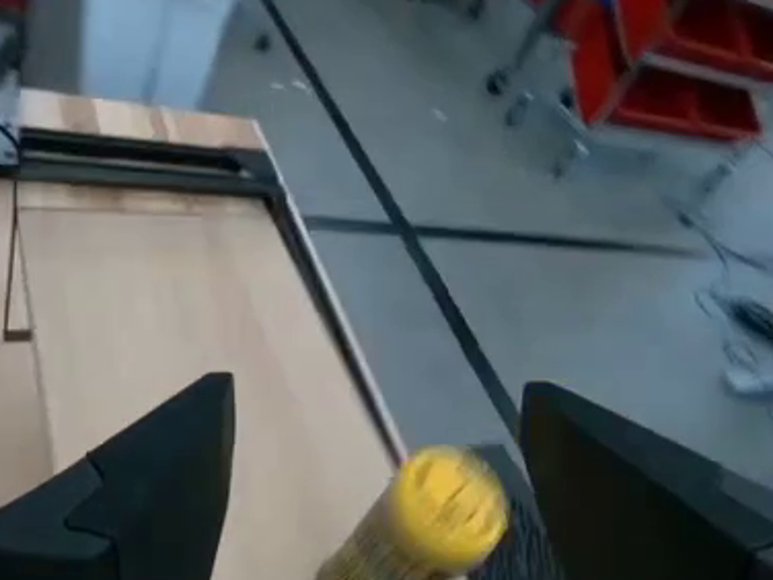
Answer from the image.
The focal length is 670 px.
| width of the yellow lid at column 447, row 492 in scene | 4.6 cm |
